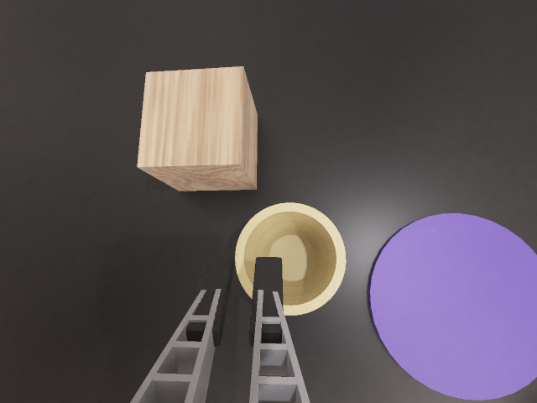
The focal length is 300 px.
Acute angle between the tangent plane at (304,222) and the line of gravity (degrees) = 9
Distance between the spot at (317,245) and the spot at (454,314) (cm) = 8
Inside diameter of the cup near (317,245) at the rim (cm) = 4
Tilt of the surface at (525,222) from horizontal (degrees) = 0
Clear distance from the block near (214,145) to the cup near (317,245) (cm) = 2
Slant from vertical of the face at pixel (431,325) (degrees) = 90
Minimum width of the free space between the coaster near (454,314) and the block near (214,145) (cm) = 8
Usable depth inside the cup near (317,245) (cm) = 4
